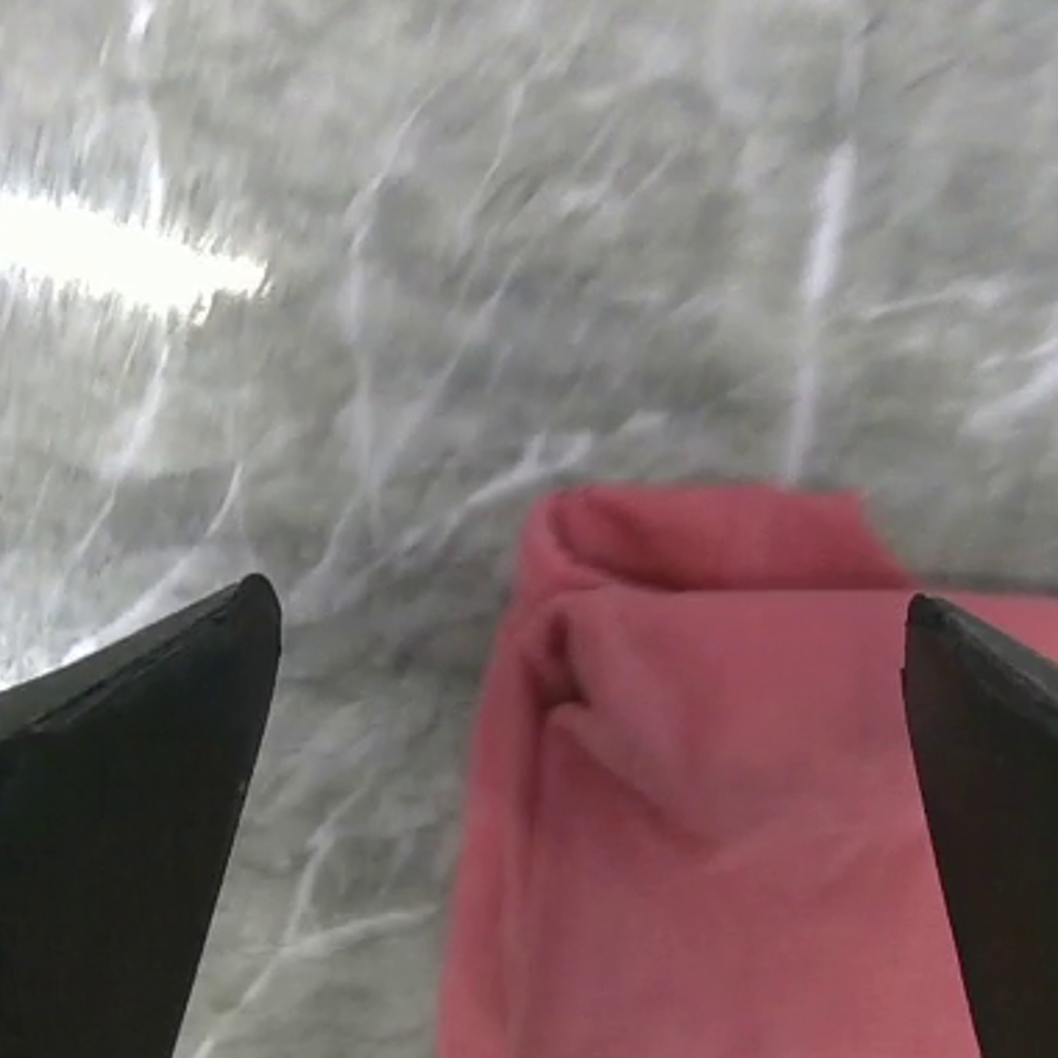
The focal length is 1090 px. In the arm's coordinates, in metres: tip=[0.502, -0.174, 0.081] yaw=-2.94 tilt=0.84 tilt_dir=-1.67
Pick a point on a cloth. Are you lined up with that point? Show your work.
Cloth: at (858, 872)
Where the gripper would land if lowered vertically: (497, 547)
Offset right in the picture ≈ 0.072 m
Offset up in the picture ≈ -0.067 m
Picture right, in the arm's axes = (cos(yaw), sin(yaw)) = (cos(-2.94), sin(-2.94)) = (-0.980, -0.200)
Picture up, in the arm's axes = (-sin(yaw), cos(yaw)) = (0.200, -0.980)
Move = offset right · picture right + offset up · picture up = 0.072 · (-0.980, -0.200) + (-0.067) · (0.200, -0.980) = (-0.084, 0.051) m
Goal = tip + move = (0.502, -0.174) + (-0.084, 0.051) = (0.418, -0.123) m
Distance to move = √((-0.084)² + 0.051²) = 0.098 m
Lined up (within 0.02 m)? 0.098 ≥ 0.02, so no
